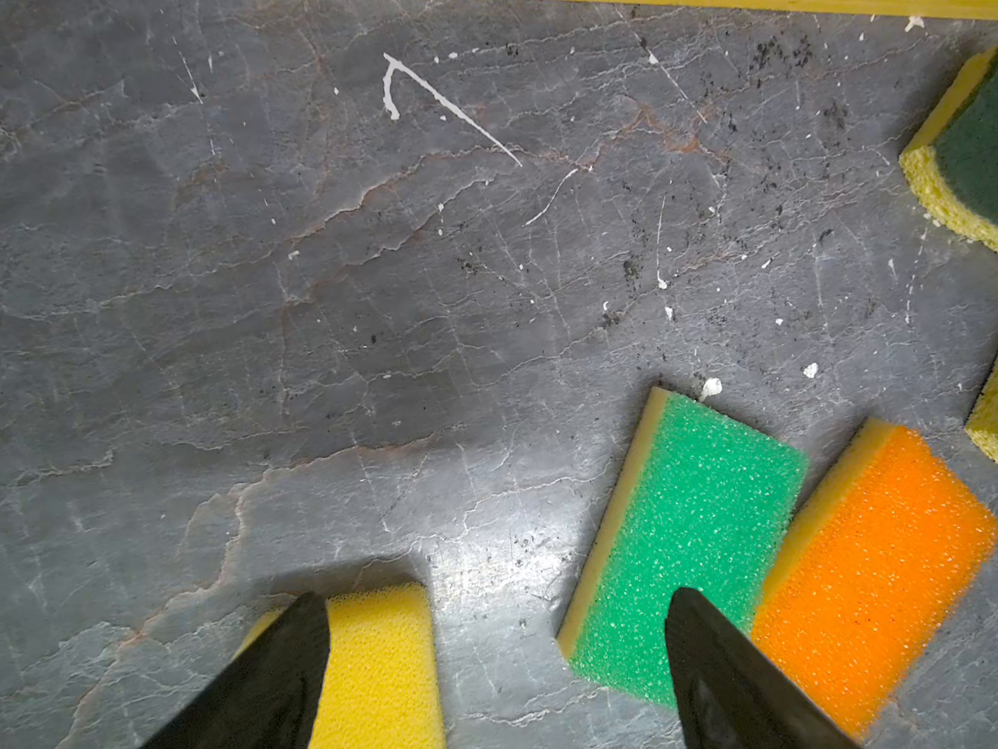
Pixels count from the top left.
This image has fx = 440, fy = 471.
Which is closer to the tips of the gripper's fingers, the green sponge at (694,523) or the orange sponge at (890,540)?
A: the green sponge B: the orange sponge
A
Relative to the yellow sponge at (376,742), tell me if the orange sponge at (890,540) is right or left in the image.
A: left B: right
B
